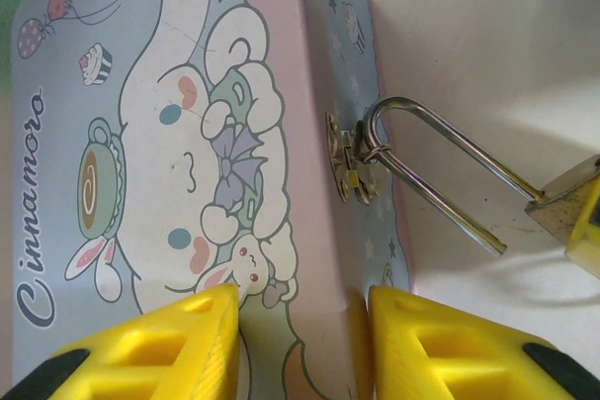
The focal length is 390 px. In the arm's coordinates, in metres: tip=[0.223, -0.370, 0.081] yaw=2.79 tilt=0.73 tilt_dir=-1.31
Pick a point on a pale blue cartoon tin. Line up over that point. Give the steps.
Pale blue cartoon tin: at (180, 123)
Spot straight below the gripper: (305, 306)
Gap right in the picture ≈ -0.030 m
Gap up in the picture ≈ 0.047 m
Picture right, in the arm's axes = (cos(yaw), sin(yaw)) = (cos(2.79), sin(2.79)) = (-0.939, 0.344)
Picture up, in the arm's axes = (-sin(yaw), cos(yaw)) = (-0.344, -0.939)
Move = gap right × picture right + gap up × picture up = -0.030 × (-0.939, 0.344) + 0.047 × (-0.344, -0.939) = (0.012, -0.054) m
New position = tip + move = (0.223, -0.370) + (0.012, -0.054) = (0.235, -0.424) m
Distance to move = √(0.012² + (-0.054)²) = 0.055 m
Lined up already (within 0.02 m)? 0.055 ≥ 0.02, so no
